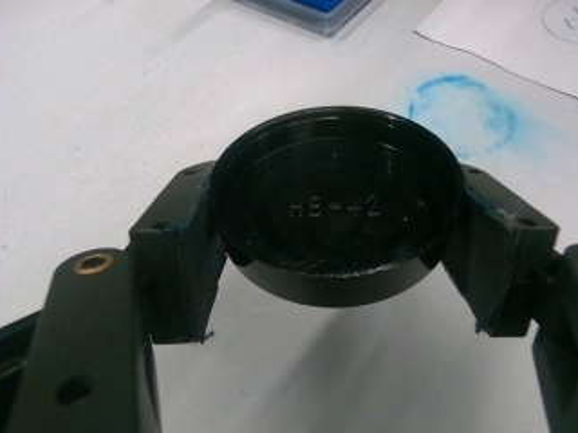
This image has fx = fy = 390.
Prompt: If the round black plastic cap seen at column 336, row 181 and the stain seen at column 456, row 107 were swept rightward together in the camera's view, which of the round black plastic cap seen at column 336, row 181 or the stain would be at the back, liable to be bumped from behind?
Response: the round black plastic cap

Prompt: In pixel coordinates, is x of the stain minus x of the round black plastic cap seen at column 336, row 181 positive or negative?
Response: positive

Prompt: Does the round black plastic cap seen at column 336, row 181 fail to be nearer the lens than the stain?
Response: no

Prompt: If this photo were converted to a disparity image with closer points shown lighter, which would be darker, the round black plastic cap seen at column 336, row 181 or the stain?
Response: the stain

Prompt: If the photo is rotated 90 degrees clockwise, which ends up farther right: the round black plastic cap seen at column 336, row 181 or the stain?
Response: the stain

